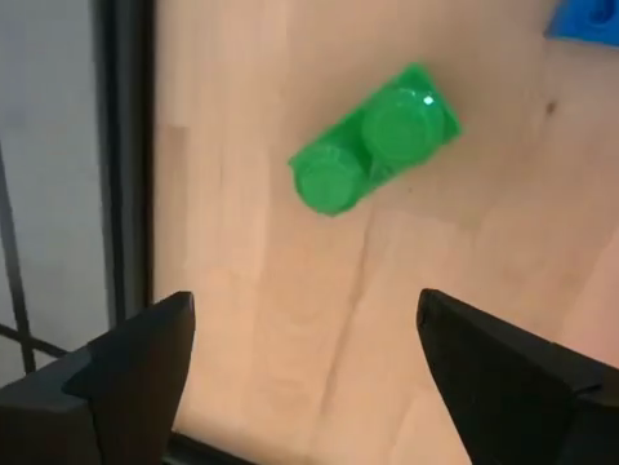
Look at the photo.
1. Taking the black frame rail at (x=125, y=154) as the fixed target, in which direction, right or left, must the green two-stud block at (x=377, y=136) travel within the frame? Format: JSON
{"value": "left"}
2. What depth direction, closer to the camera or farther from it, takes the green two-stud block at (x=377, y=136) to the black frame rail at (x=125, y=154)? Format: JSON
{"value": "farther"}
